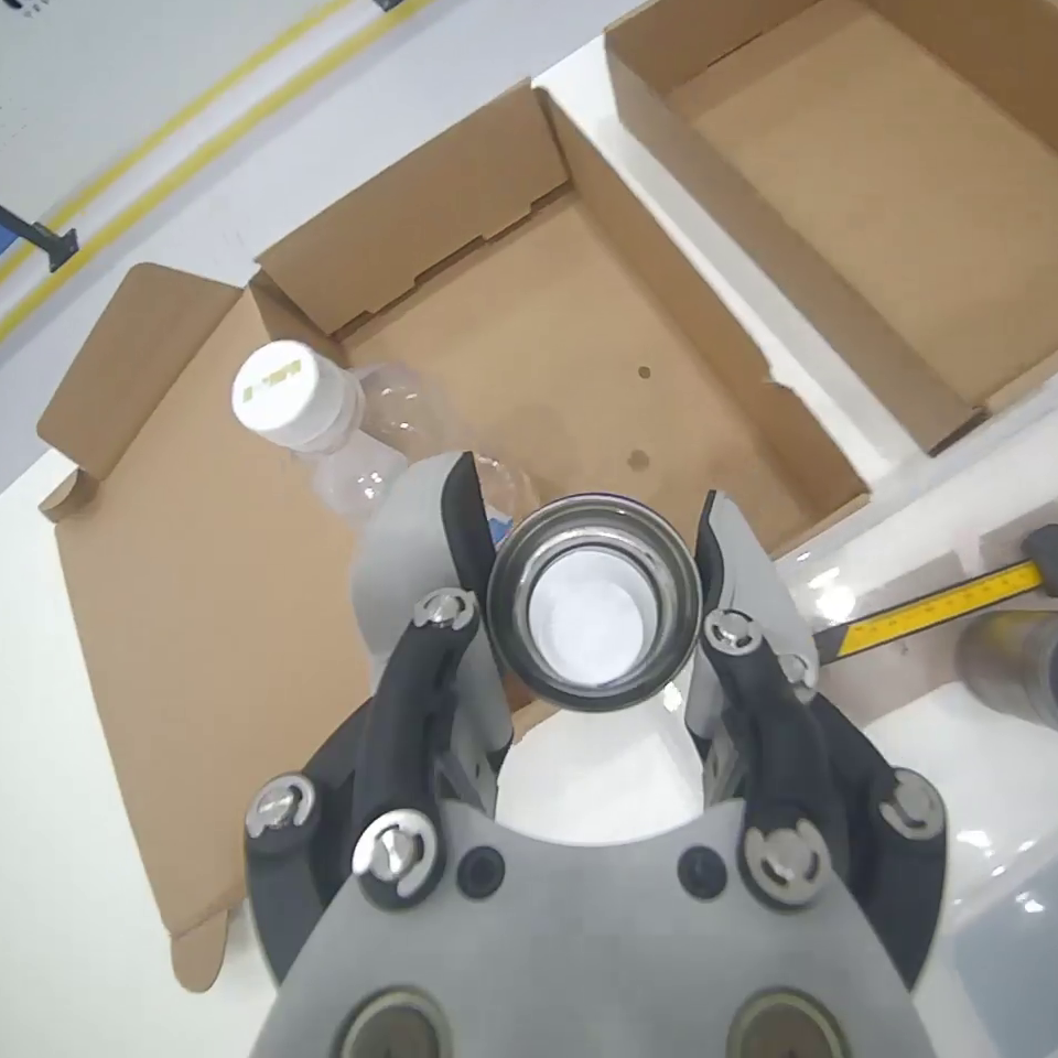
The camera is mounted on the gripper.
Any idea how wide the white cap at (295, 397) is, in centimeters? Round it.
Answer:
3 cm.
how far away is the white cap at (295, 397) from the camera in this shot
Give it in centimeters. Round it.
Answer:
15 cm.
